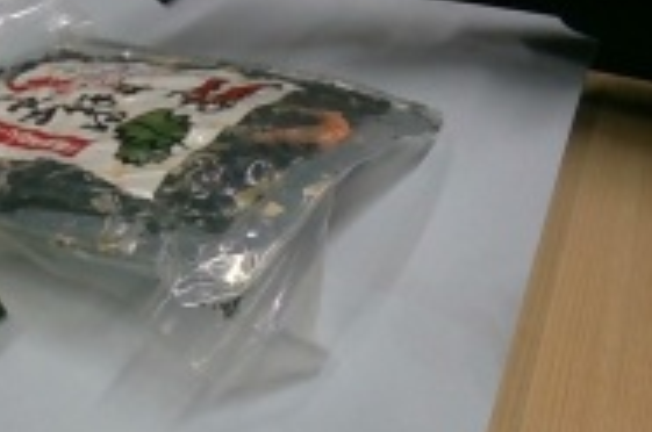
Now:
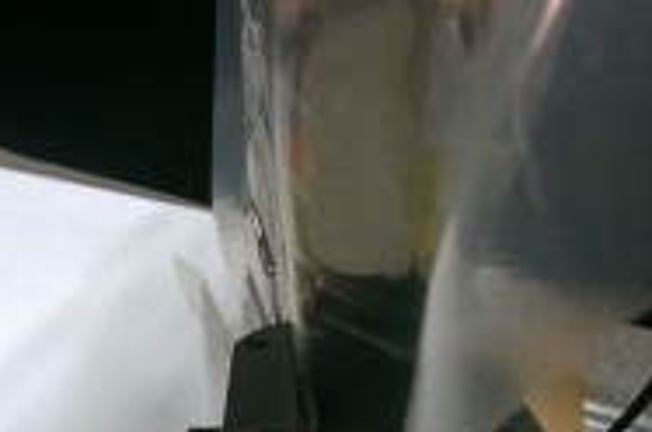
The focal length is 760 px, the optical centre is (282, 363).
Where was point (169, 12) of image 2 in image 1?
out of view
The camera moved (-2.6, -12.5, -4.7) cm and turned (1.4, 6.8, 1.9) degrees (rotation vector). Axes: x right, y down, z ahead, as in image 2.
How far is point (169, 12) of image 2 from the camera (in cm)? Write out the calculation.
Match in image 1: out of view, so can't triangulate
Estimated depth ≈ 76.6 cm
